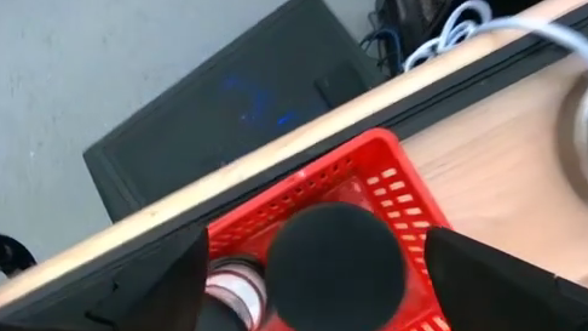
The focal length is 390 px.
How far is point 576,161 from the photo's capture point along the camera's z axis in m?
0.212

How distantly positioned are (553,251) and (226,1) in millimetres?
1139

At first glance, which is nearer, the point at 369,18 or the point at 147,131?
the point at 147,131

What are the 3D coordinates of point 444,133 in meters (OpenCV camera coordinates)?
(0.086, -0.018, 0.228)

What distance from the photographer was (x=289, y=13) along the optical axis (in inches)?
24.44

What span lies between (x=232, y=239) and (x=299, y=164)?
0.053 metres

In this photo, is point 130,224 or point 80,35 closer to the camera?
point 130,224

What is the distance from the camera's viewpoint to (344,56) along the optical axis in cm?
60.9

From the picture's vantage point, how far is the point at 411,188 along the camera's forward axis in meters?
0.174

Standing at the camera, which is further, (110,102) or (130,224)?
(110,102)

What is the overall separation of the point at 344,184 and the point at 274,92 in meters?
0.409

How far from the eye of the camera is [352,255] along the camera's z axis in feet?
0.417

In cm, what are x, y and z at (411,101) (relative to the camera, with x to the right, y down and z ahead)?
(6.3, -3.4, 21.2)

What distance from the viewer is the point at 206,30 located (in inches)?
45.76

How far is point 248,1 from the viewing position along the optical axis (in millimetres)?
1161

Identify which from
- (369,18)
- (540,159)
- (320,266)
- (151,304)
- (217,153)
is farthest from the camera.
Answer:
(369,18)

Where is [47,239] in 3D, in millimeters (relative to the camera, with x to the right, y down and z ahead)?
(-730, 218, 1124)

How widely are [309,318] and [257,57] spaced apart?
54.1cm

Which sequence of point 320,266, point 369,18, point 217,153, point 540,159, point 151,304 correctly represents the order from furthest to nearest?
point 369,18 > point 217,153 > point 540,159 > point 320,266 > point 151,304

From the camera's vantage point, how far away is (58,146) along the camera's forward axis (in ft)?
3.792

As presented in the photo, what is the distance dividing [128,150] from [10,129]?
829mm

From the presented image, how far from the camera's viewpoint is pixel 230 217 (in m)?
0.173

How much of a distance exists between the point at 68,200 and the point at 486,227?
1.205 m
